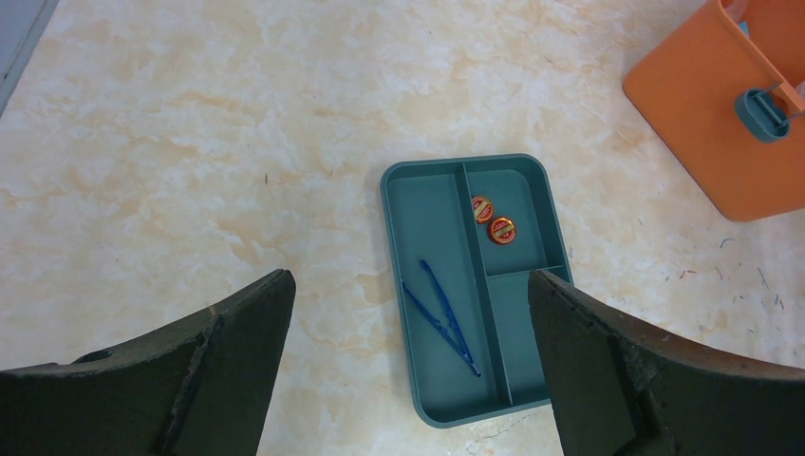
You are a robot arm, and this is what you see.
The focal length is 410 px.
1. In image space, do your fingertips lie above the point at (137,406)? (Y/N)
Y.
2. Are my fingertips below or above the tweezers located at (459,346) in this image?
Above.
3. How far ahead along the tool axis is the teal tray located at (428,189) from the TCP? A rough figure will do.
19 cm.
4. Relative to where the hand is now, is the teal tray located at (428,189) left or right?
Right.
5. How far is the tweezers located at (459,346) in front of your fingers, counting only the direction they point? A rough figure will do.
7 cm.
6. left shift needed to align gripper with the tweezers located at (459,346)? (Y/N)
N.
